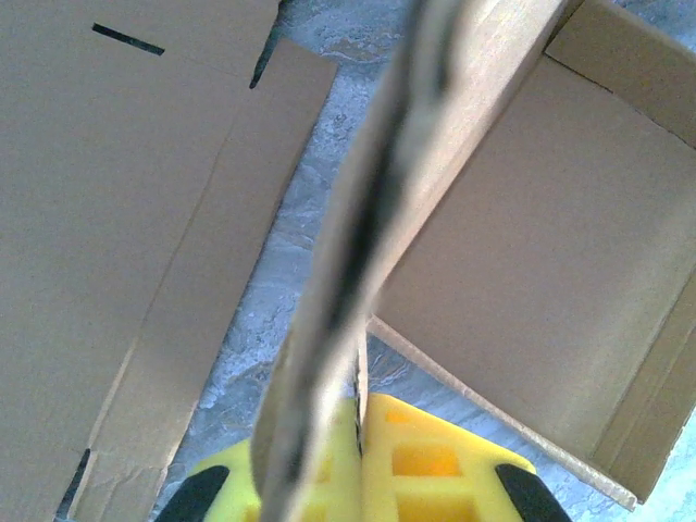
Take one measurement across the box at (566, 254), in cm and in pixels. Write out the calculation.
Actual size: about 20.7 cm
Edges: (508, 423), (645, 26)
Apparent size = sqrt((645 - 508)^2 + (423 - 26)^2) = 420 px
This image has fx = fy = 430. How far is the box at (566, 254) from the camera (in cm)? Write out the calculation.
Distance from the camera = focal length * actual size / apparent size = 430 * 20.7 / 420 = 21.2 cm
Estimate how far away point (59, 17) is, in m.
0.224
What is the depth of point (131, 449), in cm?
20.7
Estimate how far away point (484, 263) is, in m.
0.232
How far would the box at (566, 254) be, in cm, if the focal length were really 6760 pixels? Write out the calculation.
Distance from the camera = focal length * actual size / apparent size = 6760 * 20.7 / 420 = 333.2 cm
